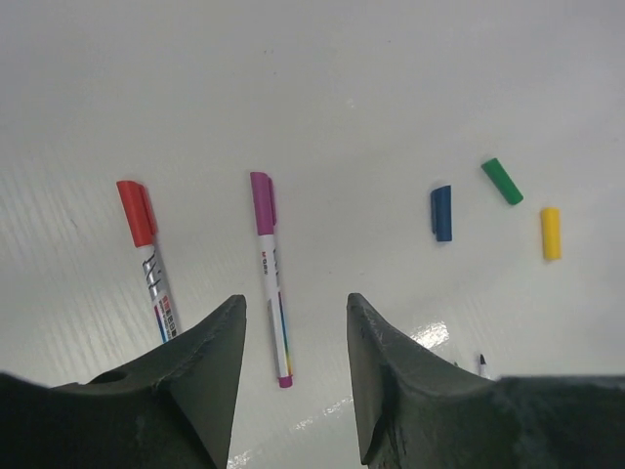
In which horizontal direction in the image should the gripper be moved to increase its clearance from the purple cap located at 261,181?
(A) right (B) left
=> (A)
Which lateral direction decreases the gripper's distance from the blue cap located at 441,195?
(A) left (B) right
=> (B)
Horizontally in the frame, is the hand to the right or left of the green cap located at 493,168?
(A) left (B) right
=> (A)
